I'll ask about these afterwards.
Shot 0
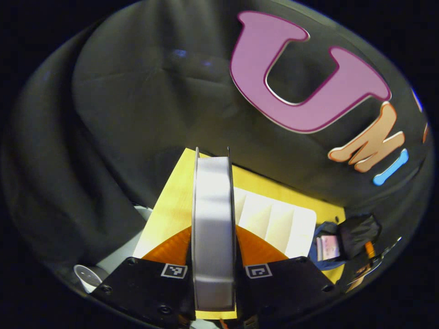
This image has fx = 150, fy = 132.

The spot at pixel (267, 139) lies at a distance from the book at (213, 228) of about 14.8 inches.
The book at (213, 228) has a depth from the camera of 4.1 inches.
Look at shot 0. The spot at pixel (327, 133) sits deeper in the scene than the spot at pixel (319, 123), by 3.0 inches.
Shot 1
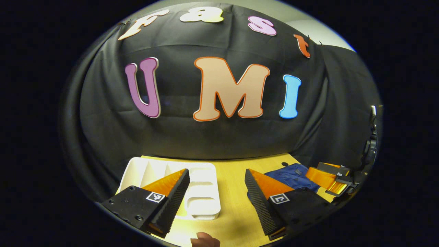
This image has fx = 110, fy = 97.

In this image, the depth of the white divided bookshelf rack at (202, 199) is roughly 11.1 inches.
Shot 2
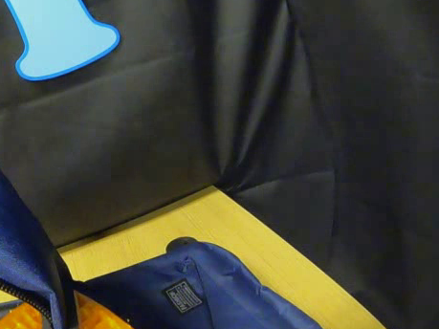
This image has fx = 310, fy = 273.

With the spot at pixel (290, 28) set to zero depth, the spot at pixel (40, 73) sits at -7.8 inches.
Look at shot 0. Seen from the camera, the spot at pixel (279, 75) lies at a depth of 9.3 inches.
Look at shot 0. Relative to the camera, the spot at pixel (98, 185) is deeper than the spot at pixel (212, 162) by 10.9 inches.
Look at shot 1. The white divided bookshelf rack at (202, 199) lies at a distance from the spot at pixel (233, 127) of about 14.7 inches.
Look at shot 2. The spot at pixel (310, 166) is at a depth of 28.8 inches.
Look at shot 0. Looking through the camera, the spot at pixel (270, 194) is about 23.9 inches away.
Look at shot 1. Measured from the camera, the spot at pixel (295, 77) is 17.7 inches away.
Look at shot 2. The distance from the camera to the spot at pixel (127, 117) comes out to 18.1 inches.
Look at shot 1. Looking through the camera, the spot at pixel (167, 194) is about 3.1 inches away.
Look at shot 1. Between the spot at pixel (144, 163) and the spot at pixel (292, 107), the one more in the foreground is the spot at pixel (144, 163).
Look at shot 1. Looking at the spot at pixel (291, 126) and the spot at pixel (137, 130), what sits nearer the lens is the spot at pixel (137, 130).
